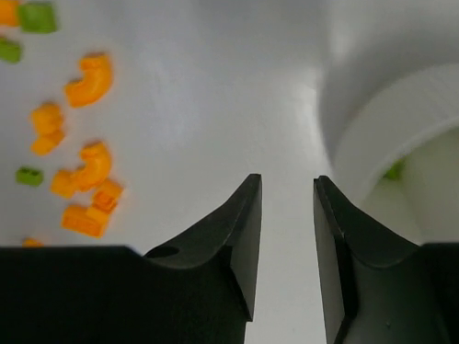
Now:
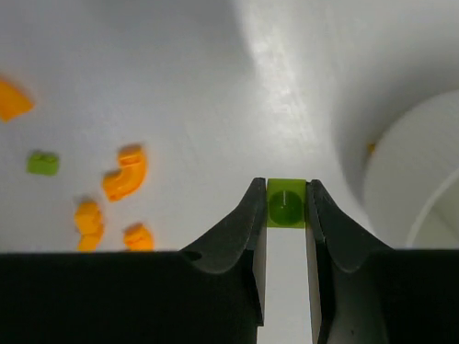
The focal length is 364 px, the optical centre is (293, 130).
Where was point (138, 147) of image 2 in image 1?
[102, 53]
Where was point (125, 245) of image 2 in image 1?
[81, 158]
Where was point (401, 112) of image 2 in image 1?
[398, 80]
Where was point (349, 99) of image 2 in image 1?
[338, 51]
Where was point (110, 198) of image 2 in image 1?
[72, 104]
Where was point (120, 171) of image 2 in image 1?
[82, 76]
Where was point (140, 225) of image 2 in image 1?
[100, 140]
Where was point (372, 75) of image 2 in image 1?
[369, 28]
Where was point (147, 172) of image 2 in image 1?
[111, 84]
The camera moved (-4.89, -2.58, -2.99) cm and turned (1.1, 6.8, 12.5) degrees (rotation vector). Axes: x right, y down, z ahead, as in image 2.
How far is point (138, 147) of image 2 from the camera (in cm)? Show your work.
In image 1: (102, 53)
Lens distortion: small
Corrected for the turn = (102, 53) rotated by (-1.1, -6.8, -12.5) degrees = (31, 106)
Disparity in x = 31 - 138 = -107 px
Pixels from centre = 31 - 293 = -262 px
Depth = (focal length * move right - pixels from centre * move ahead) / disparity = (364 * (-4.89) - (-262) * (-2.99)) / (-107) = (-1779.96 - 783.38) / (-107) = -2563.34 / (-107) = 24.0 cm
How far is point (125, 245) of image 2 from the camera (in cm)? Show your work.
In image 1: (81, 158)
Lens distortion: small
Corrected for the turn = (81, 158) rotated by (-1.1, -6.8, -12.5) degrees = (31, 222)
Disparity in x = 31 - 125 = -94 px
Pixels from centre = 31 - 293 = -262 px
Depth = (focal length * move right - pixels from centre * move ahead) / disparity = (364 * (-4.89) - (-262) * (-2.99)) / (-94) = (-1779.96 - 783.38) / (-94) = -2563.34 / (-94) = 27.3 cm
